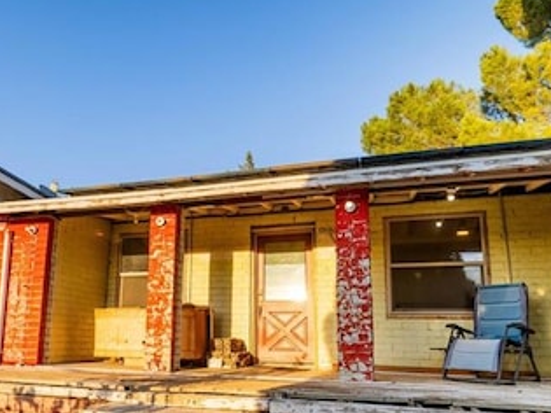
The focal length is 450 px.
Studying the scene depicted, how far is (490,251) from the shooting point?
6.74 m

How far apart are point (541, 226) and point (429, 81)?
33.4ft

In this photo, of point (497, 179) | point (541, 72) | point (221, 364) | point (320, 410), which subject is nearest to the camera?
point (320, 410)

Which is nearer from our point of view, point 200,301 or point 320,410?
point 320,410

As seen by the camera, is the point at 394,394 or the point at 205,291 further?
the point at 205,291

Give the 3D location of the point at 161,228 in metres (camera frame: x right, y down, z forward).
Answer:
(-1.55, 0.32, 5.90)

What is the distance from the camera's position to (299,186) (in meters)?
5.41

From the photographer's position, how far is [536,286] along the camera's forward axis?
6.51m

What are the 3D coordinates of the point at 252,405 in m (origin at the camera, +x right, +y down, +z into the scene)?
(-0.22, 1.83, 3.94)

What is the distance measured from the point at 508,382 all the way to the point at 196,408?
137 inches

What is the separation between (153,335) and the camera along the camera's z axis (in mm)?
5555

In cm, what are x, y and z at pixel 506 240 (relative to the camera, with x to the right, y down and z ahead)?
(305, 54, 673)

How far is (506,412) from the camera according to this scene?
3.68 meters

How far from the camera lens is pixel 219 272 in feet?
24.7

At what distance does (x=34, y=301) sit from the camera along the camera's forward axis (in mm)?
6170

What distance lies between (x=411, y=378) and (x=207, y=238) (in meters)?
3.89

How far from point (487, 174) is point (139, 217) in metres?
4.91

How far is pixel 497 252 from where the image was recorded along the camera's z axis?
672cm

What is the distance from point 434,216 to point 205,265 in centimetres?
360

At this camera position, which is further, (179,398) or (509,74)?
(509,74)

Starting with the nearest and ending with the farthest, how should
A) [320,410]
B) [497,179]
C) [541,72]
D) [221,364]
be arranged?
[320,410] < [497,179] < [221,364] < [541,72]

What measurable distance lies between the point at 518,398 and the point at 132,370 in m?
4.42

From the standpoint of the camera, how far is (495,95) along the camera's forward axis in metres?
14.9
